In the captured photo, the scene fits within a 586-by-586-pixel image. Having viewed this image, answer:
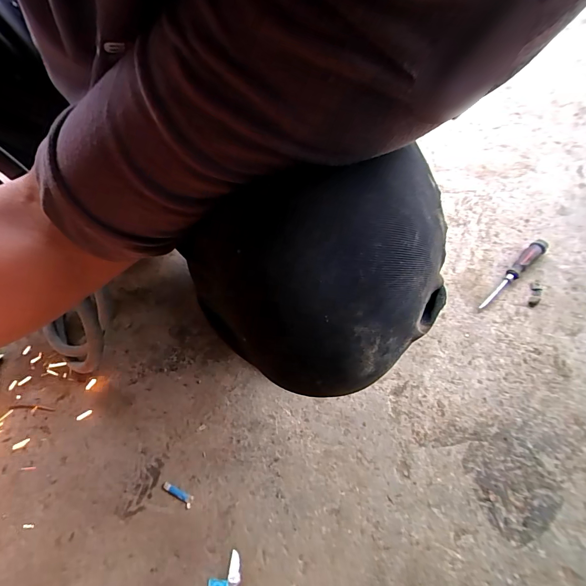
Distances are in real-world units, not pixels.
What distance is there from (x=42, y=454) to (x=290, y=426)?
352 mm

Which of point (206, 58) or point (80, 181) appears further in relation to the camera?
point (80, 181)

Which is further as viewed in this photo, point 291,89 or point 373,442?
point 373,442

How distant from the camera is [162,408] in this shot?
1.677 feet

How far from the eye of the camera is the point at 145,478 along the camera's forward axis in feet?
1.491

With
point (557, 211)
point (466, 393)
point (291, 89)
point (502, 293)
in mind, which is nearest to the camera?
point (291, 89)

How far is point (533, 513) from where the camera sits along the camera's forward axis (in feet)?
1.244

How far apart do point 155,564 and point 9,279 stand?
37.9 cm

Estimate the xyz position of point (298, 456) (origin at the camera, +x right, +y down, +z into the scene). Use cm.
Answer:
(0.7, 21.5, 45.1)

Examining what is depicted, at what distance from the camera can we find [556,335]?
1.566ft

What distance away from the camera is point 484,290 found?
0.566 meters

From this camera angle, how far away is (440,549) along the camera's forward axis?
0.375m

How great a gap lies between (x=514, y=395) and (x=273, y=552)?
1.185ft

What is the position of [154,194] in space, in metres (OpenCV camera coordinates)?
(-0.069, -0.049, 0.171)

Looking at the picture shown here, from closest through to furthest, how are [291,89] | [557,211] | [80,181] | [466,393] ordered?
[291,89] → [80,181] → [466,393] → [557,211]

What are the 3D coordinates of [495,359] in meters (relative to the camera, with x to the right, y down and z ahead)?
(0.290, 0.095, 0.493)

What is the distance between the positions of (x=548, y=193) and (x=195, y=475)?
813 millimetres

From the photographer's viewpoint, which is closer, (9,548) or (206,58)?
(206,58)

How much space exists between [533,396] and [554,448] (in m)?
0.062

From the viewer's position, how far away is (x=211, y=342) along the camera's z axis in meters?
0.575

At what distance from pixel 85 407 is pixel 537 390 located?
63.9cm

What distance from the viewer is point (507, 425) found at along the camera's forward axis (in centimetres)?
43.4

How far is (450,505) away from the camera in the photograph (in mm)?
397
